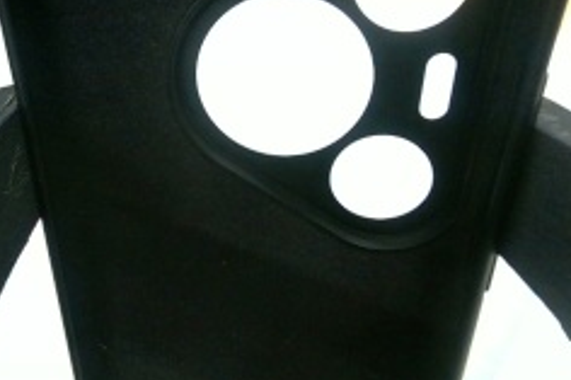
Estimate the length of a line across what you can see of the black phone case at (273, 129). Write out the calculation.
True span: about 7.9 cm
Opposite edges: (27, 129), (528, 129)
Apparent span = 528 - 27 = 501 px
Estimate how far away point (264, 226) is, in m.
0.089
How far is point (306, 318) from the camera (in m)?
0.095
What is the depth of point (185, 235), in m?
0.091
